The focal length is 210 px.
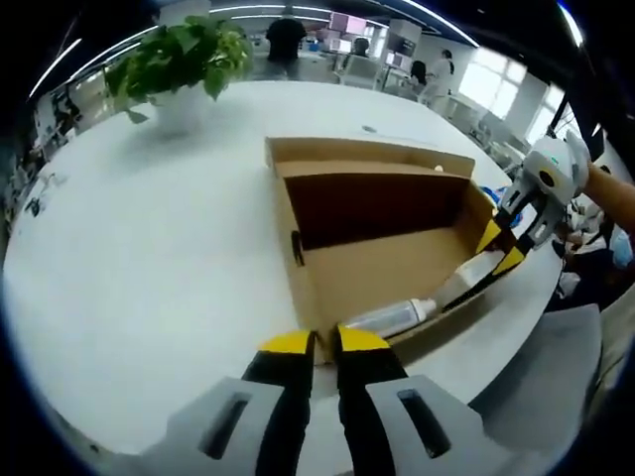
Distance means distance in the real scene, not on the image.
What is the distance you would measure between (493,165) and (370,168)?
759 millimetres

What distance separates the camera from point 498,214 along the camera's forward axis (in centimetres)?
19.8

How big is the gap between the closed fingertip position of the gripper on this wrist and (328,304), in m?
0.074

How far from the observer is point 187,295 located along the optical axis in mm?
182

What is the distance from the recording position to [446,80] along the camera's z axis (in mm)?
2469

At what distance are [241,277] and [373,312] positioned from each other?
13.9cm

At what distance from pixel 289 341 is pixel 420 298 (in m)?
0.185

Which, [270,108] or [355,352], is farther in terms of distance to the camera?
[270,108]

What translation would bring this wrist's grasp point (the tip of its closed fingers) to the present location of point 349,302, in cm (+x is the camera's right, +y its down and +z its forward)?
(2.7, 1.7, 7.8)

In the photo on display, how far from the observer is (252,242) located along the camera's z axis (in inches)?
9.32

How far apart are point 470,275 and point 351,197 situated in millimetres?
157

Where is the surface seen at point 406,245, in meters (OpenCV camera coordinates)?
(0.111, 0.013, 0.272)

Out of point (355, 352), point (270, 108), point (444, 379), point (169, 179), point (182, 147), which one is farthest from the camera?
point (270, 108)

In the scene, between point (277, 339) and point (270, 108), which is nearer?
point (277, 339)

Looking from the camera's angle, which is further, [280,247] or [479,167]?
[479,167]

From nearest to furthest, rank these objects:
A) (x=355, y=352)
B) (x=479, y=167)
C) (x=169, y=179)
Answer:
1. (x=355, y=352)
2. (x=169, y=179)
3. (x=479, y=167)

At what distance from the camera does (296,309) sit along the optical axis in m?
0.197

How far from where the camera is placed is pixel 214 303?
0.185 meters

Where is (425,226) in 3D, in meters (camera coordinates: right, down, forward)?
(0.158, -0.015, 0.304)

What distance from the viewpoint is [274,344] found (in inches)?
3.53

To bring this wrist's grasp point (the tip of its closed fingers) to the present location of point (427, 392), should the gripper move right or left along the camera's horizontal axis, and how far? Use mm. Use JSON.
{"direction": "right", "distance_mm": 37}

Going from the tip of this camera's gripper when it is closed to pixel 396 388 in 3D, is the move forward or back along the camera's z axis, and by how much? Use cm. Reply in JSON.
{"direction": "back", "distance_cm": 6.9}

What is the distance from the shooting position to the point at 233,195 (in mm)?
277

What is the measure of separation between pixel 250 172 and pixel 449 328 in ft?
1.205

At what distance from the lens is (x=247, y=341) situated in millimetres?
170

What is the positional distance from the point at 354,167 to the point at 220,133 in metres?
0.311

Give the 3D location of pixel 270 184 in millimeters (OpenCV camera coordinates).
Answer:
(-82, -77, 302)
